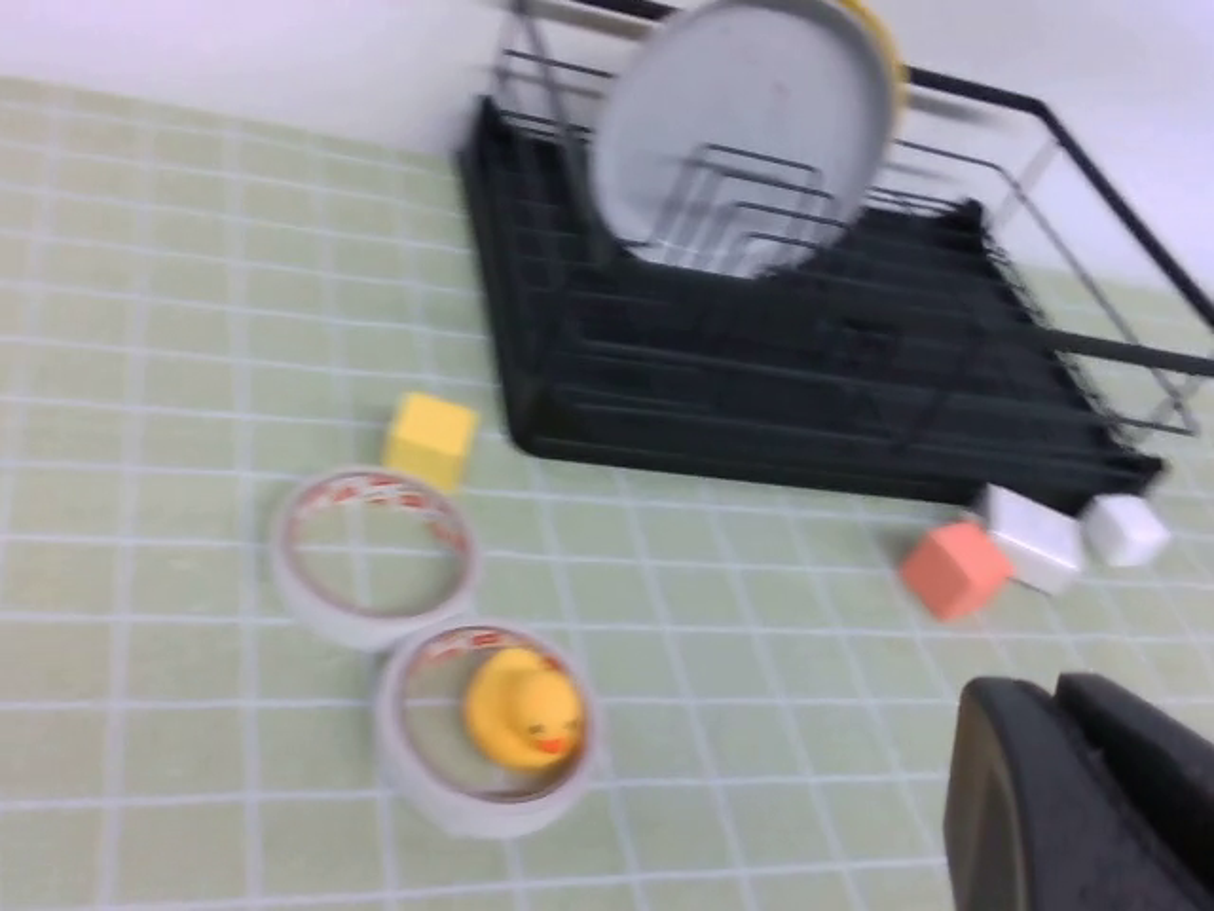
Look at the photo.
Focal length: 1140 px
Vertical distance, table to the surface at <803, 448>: 27mm
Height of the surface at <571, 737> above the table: 20mm
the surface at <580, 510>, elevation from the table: 0mm
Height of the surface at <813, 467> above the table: 17mm
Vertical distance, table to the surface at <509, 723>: 25mm
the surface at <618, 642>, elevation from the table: 0mm
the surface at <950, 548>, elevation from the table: 36mm
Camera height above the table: 407mm
